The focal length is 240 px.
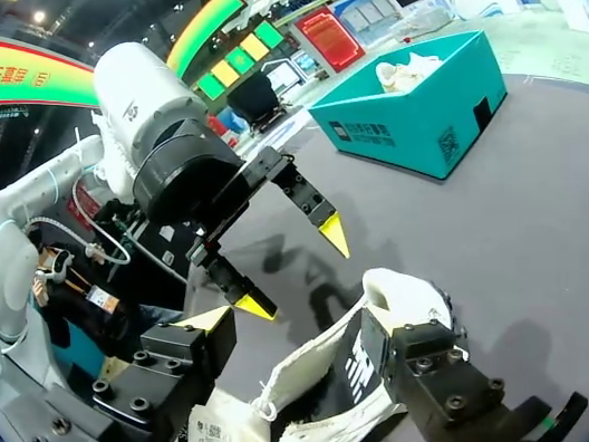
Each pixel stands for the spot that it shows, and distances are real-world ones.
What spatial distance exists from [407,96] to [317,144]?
548 millimetres

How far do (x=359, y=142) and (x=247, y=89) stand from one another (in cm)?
661.9

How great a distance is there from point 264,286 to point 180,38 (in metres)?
7.85

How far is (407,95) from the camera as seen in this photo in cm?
22.9

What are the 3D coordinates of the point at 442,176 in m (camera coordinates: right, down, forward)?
(0.213, -0.064, 0.290)

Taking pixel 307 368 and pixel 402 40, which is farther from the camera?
pixel 402 40

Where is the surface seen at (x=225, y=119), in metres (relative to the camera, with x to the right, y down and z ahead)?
(-2.163, -3.176, 6.763)

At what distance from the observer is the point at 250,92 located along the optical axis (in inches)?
232.77

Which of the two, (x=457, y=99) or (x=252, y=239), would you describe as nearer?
(x=457, y=99)

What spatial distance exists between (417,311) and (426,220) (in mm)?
194

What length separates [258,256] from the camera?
0.52 metres

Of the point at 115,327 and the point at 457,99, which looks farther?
the point at 115,327

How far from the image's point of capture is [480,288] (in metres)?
0.17

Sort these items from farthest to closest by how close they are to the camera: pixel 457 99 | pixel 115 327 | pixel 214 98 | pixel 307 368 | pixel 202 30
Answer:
1. pixel 214 98
2. pixel 202 30
3. pixel 115 327
4. pixel 457 99
5. pixel 307 368

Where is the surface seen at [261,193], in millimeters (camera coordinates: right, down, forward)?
(-113, -94, 801)

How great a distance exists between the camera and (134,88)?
0.17 m

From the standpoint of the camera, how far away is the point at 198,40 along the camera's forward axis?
5.06 m

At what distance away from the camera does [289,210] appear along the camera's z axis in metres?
0.56

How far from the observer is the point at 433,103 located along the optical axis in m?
0.24

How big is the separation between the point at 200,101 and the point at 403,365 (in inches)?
10.29

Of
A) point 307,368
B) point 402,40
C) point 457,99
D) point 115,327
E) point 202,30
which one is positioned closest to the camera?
point 307,368

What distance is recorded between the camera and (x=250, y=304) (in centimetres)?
20.6

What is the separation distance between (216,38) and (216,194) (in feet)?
25.22
